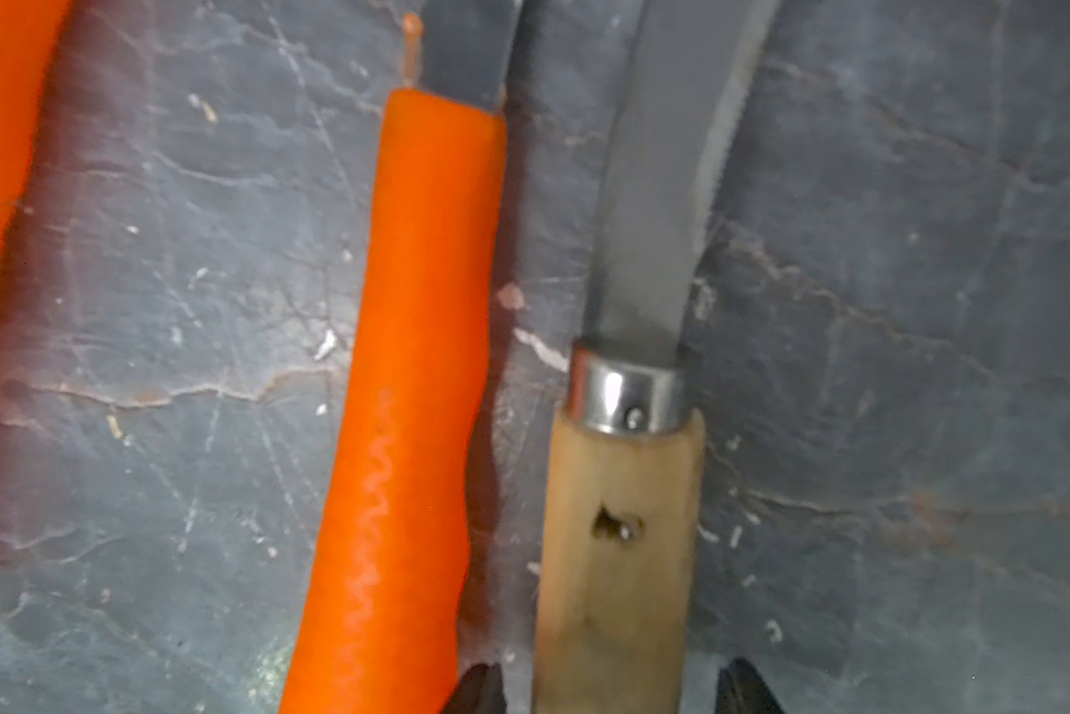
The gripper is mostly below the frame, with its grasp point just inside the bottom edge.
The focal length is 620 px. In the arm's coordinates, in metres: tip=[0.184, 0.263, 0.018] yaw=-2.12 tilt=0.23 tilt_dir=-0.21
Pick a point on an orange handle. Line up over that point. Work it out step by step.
Orange handle: pixel (395, 462)
Where the gripper would land: (616, 697)
Gap right in the picture ≈ -0.031 m
Gap up in the picture ≈ 0.036 m
Picture right, in the arm's axes = (cos(yaw), sin(yaw)) = (cos(-2.12), sin(-2.12)) = (-0.522, -0.853)
Picture up, in the arm's axes = (-sin(yaw), cos(yaw)) = (0.853, -0.522)
Move = gap right × picture right + gap up × picture up = -0.031 × (-0.522, -0.853) + 0.036 × (0.853, -0.522) = (0.047, 0.008) m
New position = tip + move = (0.184, 0.263) + (0.047, 0.008) = (0.231, 0.271) m
Length of the move = √(0.047² + 0.008²) = 0.048 m
Lined up before moving (within 0.02 m)? 0.048 ≥ 0.02, so no
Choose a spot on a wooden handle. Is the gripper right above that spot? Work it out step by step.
Wooden handle: pixel (619, 559)
Where the gripper would land: (616, 697)
Gap right in the picture ≈ 0.001 m
Gap up in the picture ≈ 0.029 m
Picture right, in the arm's axes = (cos(yaw), sin(yaw)) = (cos(-2.12), sin(-2.12)) = (-0.522, -0.853)
Picture up, in the arm's axes = (-sin(yaw), cos(yaw)) = (0.853, -0.522)
Move = gap right × picture right + gap up × picture up = 0.001 × (-0.522, -0.853) + 0.029 × (0.853, -0.522) = (0.024, -0.016) m
New position = tip + move = (0.184, 0.263) + (0.024, -0.016) = (0.208, 0.247) m
Length of the move = √(0.024² + (-0.016)²) = 0.029 m
Lined up (within 0.02 m)? 0.029 ≥ 0.02, so no
